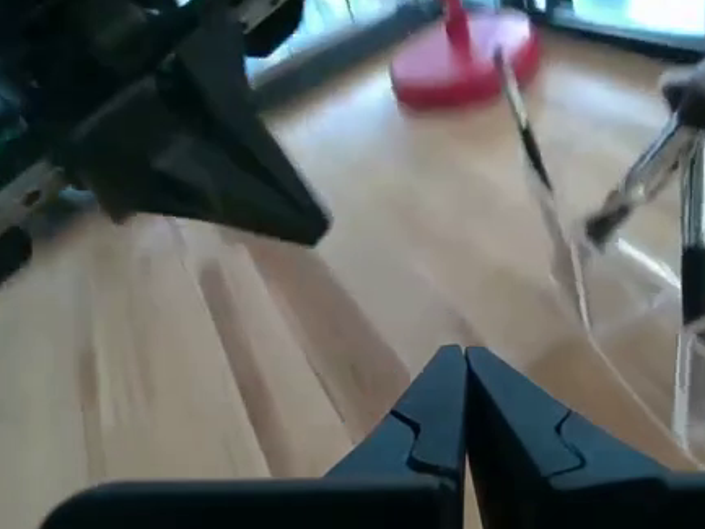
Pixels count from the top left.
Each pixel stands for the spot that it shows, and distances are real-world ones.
measured distance pixel x=217, y=282 to pixel x=220, y=275 = 0.008 m
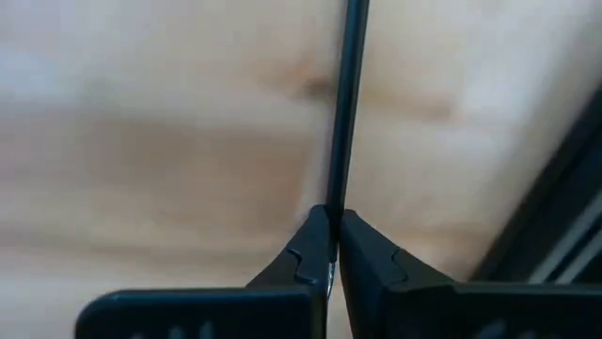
measured distance pixel x=276, y=17 to pixel x=343, y=174 = 0.048 m
